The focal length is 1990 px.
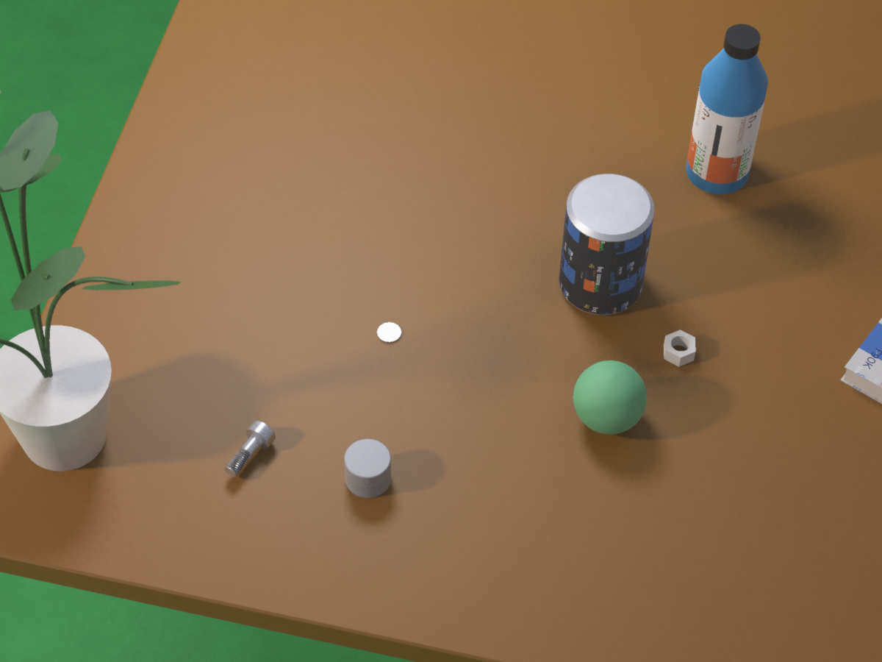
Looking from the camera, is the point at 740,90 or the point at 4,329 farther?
the point at 4,329

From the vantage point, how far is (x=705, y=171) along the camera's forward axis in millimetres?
1804

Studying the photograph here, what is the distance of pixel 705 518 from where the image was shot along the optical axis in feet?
5.304

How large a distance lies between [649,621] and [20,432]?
1.704 feet

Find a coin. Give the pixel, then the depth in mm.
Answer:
(389,332), 1721 mm

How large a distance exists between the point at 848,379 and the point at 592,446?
0.758 feet

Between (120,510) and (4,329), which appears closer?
(120,510)

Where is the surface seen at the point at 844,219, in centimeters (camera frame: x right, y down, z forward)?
(36.6, -10.1, 180.6)

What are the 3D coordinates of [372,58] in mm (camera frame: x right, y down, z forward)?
(-66, -262, 1917)

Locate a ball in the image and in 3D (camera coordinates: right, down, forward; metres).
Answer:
[609, 397], at (0.137, 0.054, 1.619)

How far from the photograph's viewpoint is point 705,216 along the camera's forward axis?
71.08 inches

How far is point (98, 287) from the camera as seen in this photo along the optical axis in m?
1.425

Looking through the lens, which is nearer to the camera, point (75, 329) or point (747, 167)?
point (75, 329)

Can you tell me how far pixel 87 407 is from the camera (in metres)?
1.566

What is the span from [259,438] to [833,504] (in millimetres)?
473

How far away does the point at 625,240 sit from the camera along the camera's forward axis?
5.420 ft

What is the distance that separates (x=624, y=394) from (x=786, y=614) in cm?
21.7

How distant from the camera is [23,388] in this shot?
157.7cm

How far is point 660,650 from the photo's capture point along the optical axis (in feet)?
5.071
